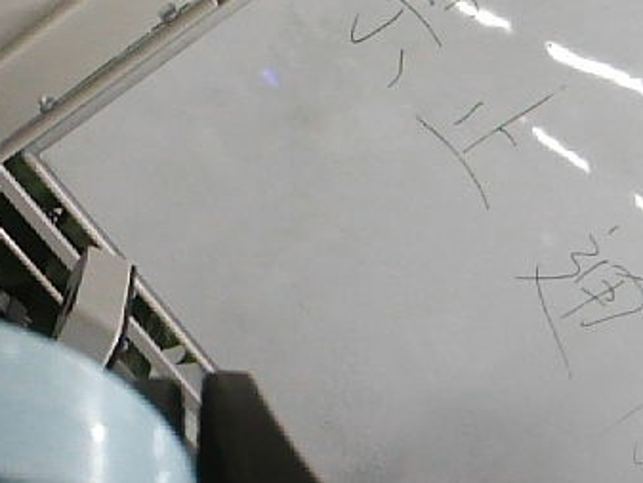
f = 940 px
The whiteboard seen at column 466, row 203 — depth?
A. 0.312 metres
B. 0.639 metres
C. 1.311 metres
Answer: C
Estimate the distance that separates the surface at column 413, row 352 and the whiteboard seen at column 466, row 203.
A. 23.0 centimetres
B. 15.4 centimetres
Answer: A
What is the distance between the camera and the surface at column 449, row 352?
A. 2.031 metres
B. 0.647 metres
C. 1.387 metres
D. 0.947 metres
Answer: C
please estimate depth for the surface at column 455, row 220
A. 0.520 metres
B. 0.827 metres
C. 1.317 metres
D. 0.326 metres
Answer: C
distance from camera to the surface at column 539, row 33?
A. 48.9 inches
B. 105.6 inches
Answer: A
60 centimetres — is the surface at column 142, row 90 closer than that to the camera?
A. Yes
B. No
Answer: B
